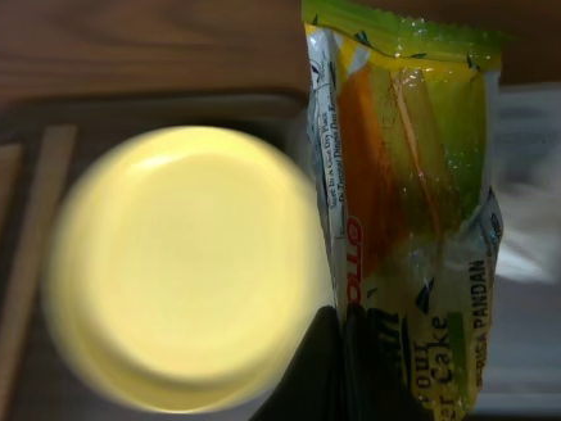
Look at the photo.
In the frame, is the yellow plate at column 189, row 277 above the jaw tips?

yes

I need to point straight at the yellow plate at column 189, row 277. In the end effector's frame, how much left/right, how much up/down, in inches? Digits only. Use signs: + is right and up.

-3.9, -4.0

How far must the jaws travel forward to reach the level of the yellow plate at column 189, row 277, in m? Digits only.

0.160

